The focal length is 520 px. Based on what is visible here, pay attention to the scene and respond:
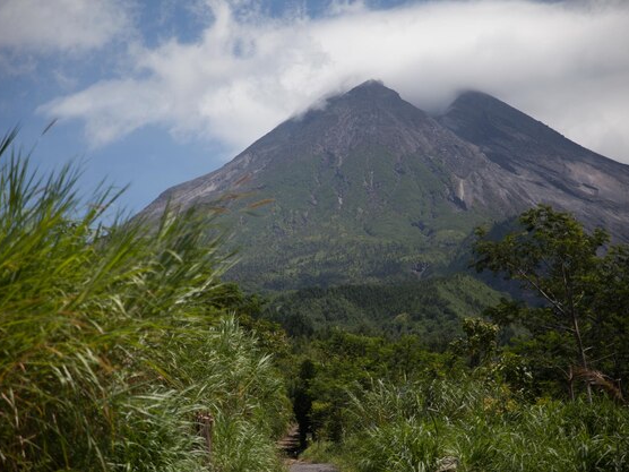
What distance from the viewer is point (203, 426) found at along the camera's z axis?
20.2 ft

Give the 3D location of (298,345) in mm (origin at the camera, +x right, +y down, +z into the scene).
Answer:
(-2114, 13984, 66469)

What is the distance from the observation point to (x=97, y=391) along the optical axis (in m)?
3.19

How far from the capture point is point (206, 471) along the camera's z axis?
4982mm

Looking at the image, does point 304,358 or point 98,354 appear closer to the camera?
point 98,354

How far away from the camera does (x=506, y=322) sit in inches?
710

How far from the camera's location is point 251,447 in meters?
7.78

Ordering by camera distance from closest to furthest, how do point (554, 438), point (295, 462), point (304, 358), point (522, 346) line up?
point (554, 438) < point (522, 346) < point (295, 462) < point (304, 358)

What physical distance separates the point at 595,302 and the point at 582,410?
11728mm

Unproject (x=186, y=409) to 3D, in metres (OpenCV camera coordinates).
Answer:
(-1.06, 1.43, 4.28)

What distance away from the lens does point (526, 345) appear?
17.0 meters

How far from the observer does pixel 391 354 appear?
29.7 m

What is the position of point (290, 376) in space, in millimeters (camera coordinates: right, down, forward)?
(-1952, 11172, 41529)

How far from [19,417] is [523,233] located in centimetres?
1735

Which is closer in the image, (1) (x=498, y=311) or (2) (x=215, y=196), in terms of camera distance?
(2) (x=215, y=196)

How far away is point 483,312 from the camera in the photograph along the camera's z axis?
18.2 m

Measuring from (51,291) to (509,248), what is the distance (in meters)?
16.7

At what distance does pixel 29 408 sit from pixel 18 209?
4.04ft

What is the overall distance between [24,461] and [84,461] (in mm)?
385

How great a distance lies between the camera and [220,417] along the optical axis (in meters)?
7.17

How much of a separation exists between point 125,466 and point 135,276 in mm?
1453

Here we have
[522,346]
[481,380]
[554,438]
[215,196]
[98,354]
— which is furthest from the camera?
[522,346]

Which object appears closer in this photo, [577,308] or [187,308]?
[187,308]
